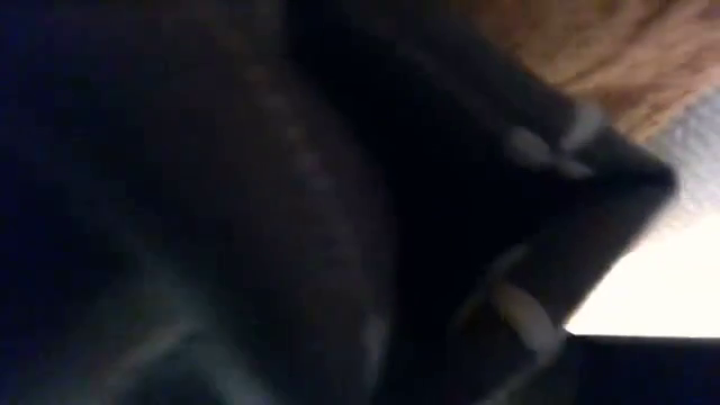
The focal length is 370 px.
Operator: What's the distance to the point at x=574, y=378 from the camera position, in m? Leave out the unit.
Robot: 0.041
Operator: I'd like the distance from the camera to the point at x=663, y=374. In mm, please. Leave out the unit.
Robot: 35
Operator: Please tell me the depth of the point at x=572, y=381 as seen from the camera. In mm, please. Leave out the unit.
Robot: 41
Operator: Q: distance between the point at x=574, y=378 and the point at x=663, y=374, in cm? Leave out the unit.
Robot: 0.8
